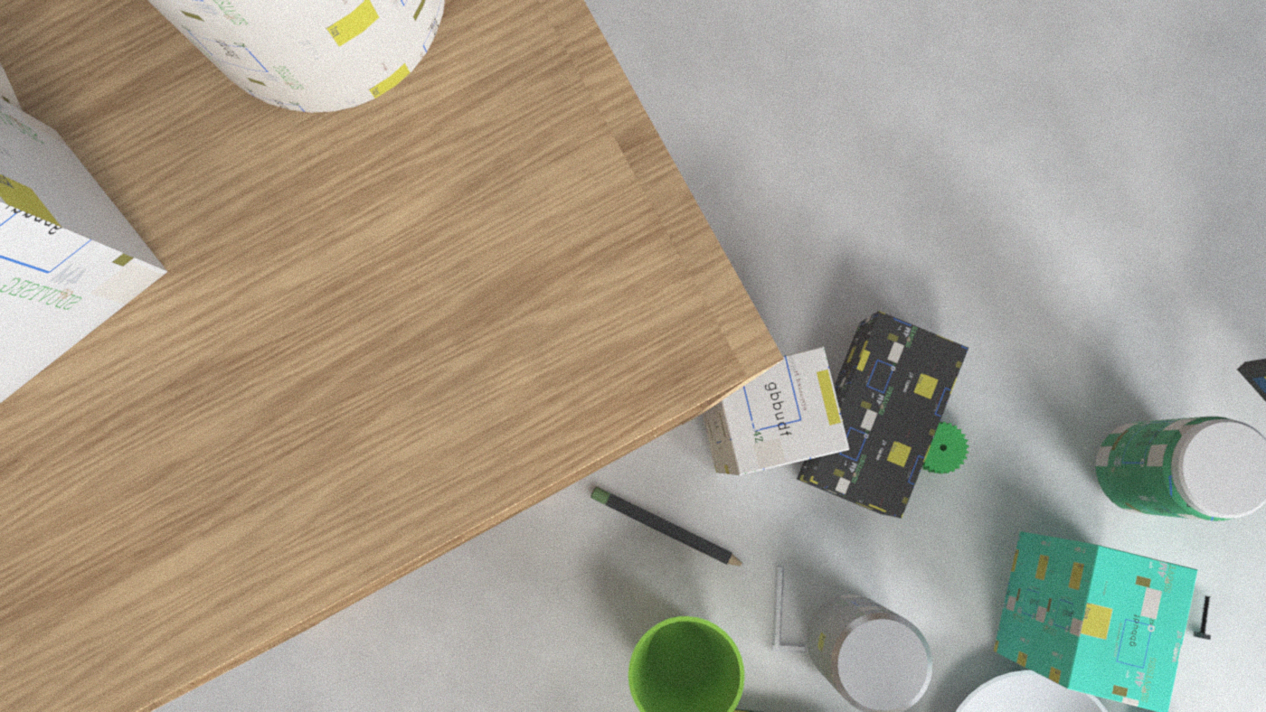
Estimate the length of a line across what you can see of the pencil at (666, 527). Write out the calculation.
Physical size ≈ 12.4 cm
Endpoints: (592, 491), (744, 566)
Size in pixels = sqrt((744 - 592)^2 + (566 - 491)^2) = 169 px
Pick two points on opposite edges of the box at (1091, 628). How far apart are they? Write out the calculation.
Physical size ≈ 9.0 cm
Endpoints: (1078, 690), (1110, 548)
Size in pixels = sqrt((1110 - 1078)^2 + (690 - 548)^2) = 146 px
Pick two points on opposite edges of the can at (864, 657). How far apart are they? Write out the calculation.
Physical size ≈ 6.3 cm
Endpoints: (835, 687), (904, 618)
Size in pixels = sqrt((904 - 835)^2 + (687 - 618)^2) = 98 px
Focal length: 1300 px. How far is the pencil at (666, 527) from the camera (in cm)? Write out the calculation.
Depth = focal length * physical size / size in pixels = 1300 * 12.4 / 169 = 95.4 cm
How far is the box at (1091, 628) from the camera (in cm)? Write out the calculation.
Depth = focal length * physical size / size in pixels = 1300 * 9.0 / 146 = 80.1 cm
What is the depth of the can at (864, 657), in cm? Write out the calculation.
Depth = focal length * physical size / size in pixels = 1300 * 6.3 / 98 = 83.6 cm
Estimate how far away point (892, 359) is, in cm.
89.9
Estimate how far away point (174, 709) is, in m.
0.952
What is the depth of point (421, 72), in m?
0.443
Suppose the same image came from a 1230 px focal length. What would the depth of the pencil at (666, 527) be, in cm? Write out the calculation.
Depth = focal length * physical size / size in pixels = 1230 * 12.4 / 169 = 90.2 cm
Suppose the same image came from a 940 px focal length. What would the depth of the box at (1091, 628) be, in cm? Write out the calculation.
Depth = focal length * physical size / size in pixels = 940 * 9.0 / 146 = 57.9 cm
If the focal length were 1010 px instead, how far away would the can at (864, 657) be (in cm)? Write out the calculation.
Depth = focal length * physical size / size in pixels = 1010 * 6.3 / 98 = 64.9 cm
